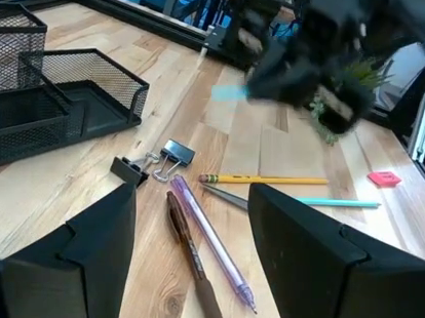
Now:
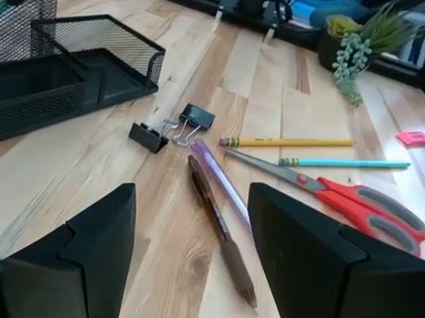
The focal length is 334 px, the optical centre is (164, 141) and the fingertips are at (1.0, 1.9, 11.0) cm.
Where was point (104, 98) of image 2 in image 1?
[87, 131]
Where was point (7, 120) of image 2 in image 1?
out of view
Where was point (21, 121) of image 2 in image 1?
[2, 152]
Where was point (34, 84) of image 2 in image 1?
[17, 115]
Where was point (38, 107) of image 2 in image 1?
[21, 138]
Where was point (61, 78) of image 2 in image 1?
[44, 110]
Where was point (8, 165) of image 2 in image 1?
out of view
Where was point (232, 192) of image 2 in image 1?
[209, 230]
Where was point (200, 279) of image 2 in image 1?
out of view
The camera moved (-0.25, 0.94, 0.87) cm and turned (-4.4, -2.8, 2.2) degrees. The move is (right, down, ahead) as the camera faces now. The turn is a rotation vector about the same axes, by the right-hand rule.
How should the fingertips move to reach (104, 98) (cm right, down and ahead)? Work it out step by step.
In image 1: (87, 131)
Lens distortion: small
Corrected for the turn = (87, 131) rotated by (4.4, 2.8, -2.2) degrees = (103, 108)
Shift in y = 108 - 98 = 10 px
Pixels from centre = 108 - 141 = -33 px
Depth = (focal length * move down - pixels from centre * move ahead) / shift = (334 * 0.94 - (-33) * 0.87) / 10 = (313.96 - (-28.71)) / 10 = 342.67 / 10 = 34.3 cm
Right of the camera = (x - centre x) * depth / focal length = (104 - 164) * 34.3 / 334 = -6.2 cm
Down from the camera = (y - centre y) * depth / focal length = (98 - 141) * 34.3 / 334 = -4.4 cm
Offset = (right, down, depth) - fingertips = (-6.2, -4.4, 34.3) - (1.0, 1.9, 11.0) = (-7.2, -6.3, 23.3) cm
Between the fingers? no
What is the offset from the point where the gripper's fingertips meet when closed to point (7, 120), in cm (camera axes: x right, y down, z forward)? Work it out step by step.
In image 1: out of view, so can't triangulate
Depth by eye: about 26.9 cm
Right of the camera = (x - centre x) * depth / focal length = (7 - 164) * 26.9 / 334 = -12.6 cm
Down from the camera = (y - centre y) * depth / focal length = (120 - 141) * 26.9 / 334 = -1.7 cm
Offset = (right, down, depth) - fingertips = (-12.6, -1.7, 26.9) - (1.0, 1.9, 11.0) = (-13.6, -3.6, 15.9) cm
Between the fingers? no
